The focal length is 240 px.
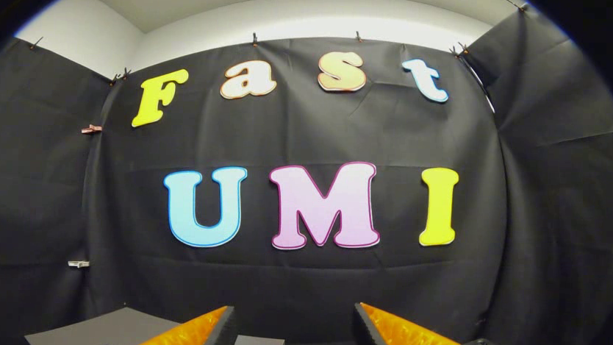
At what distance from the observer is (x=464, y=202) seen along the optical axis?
0.778 meters

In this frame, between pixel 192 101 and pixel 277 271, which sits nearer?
pixel 277 271

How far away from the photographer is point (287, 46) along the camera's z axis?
1053 millimetres

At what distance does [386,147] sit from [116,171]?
3.997 feet

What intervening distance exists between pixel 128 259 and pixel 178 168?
52.5 centimetres

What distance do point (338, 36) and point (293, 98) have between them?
0.605 m

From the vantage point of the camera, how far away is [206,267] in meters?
0.740

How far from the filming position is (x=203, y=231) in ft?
2.559

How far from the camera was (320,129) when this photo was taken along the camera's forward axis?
2.901 ft

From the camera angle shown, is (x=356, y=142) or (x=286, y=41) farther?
(x=286, y=41)

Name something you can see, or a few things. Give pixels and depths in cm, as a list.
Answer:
- black cloth wall [296,135]: 87.9 cm

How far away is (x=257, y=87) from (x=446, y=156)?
2.798 feet

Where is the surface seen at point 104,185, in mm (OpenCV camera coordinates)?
(-999, 21, 850)

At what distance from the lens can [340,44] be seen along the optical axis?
1049 mm

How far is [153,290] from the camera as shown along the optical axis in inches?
27.92

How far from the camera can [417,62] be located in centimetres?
100.9

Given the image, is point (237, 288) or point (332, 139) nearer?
point (237, 288)

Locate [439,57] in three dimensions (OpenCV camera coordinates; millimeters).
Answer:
(761, -793, 1032)
